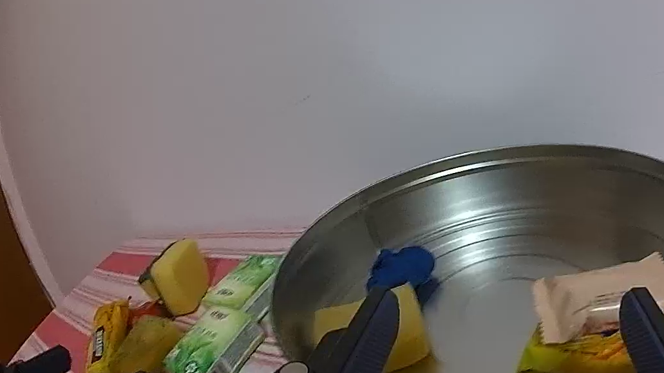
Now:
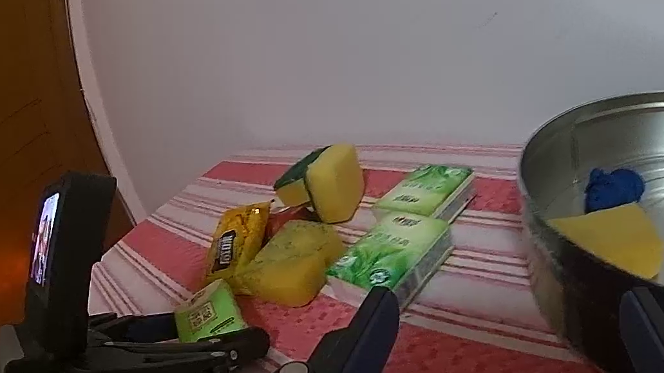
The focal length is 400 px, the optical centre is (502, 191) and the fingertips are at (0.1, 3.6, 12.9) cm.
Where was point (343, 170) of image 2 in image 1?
[182, 267]
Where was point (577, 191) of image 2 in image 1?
[367, 273]
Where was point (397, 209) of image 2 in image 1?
[215, 303]
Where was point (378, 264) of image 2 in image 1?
[193, 356]
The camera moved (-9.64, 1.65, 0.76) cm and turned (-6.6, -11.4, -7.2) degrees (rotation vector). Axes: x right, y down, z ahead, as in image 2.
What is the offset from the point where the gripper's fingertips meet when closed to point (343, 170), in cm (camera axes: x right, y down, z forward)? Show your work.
Same point in image 1: (182, 267)
Lens distortion: too large to triangulate
Depth ≈ 31.1 cm
Right of the camera ≈ -13.1 cm
Down from the camera ≈ -1.7 cm
Offset = (right, down, depth) - fingertips = (-13.1, -1.7, 31.1) - (0.1, 3.6, 12.9) = (-13.2, -5.3, 18.2) cm
Is that point where the fingertips would close? no
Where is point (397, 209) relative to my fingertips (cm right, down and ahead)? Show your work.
Same point in image 1: (215, 303)
Lens distortion: too large to triangulate
Depth ≈ 26.8 cm
Right of the camera ≈ -7.2 cm
Down from the camera ≈ 1.2 cm
Offset = (right, down, depth) - fingertips = (-7.2, 1.2, 26.8) - (0.1, 3.6, 12.9) = (-7.3, -2.4, 13.9) cm
Is that point where the fingertips would close? no
